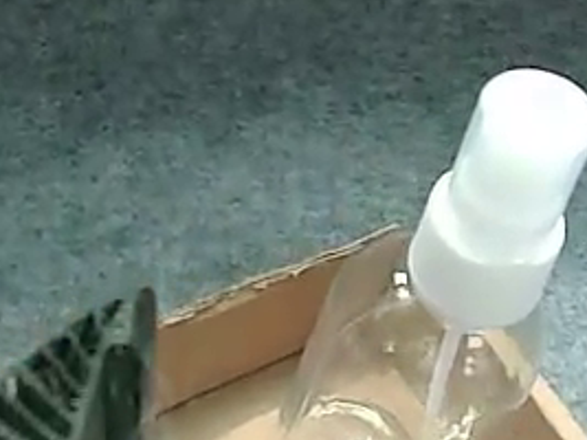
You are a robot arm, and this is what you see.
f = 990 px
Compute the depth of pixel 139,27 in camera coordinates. 0.336 m
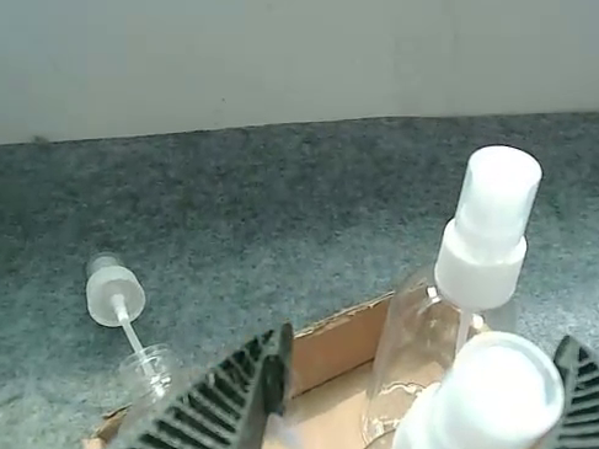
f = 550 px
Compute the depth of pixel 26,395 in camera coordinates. 0.242 m
